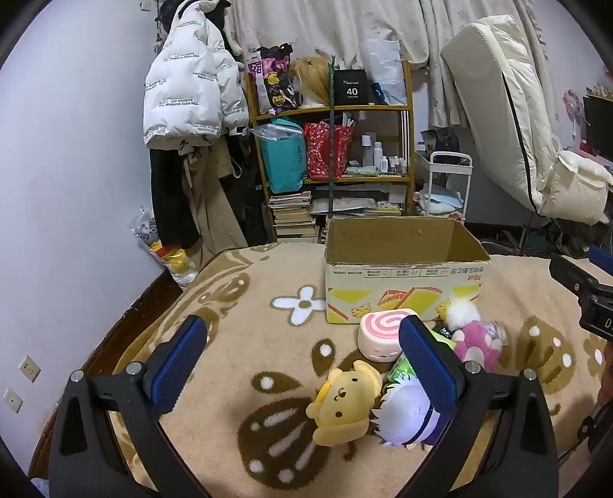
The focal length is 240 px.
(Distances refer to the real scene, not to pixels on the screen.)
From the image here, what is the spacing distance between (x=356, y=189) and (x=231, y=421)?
1.053 m

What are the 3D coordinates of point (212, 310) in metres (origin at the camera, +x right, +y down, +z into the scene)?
(-0.166, 0.112, 0.403)

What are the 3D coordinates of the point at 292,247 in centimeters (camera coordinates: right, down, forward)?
(-2.5, -0.6, 57.2)

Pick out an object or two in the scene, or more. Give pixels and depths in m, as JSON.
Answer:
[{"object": "pink swirl cushion", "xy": [383, 333], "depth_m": 0.262}, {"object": "yellow dog plush", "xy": [341, 406], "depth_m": 0.201}, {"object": "white pompom", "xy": [462, 312], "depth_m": 0.269}, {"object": "pink bear plush", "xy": [479, 343], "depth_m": 0.223}, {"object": "white-haired purple doll", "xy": [402, 418], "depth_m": 0.171}, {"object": "cluttered shelf", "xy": [333, 142], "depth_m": 0.920}]

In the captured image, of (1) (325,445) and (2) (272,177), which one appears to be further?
(2) (272,177)

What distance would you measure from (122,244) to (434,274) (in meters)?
1.189

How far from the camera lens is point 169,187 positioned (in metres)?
0.867

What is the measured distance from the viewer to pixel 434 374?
6.7cm

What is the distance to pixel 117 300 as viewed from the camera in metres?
0.860

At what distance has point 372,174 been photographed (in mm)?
982

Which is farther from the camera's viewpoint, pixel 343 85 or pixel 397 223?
pixel 343 85

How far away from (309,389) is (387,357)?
10.7 centimetres

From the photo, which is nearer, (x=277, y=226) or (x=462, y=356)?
(x=462, y=356)

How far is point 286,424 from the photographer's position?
220 mm

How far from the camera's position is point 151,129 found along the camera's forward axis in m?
0.561

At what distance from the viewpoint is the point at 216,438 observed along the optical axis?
20.2 cm

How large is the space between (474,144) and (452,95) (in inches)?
12.90

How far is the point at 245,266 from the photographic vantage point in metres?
0.524
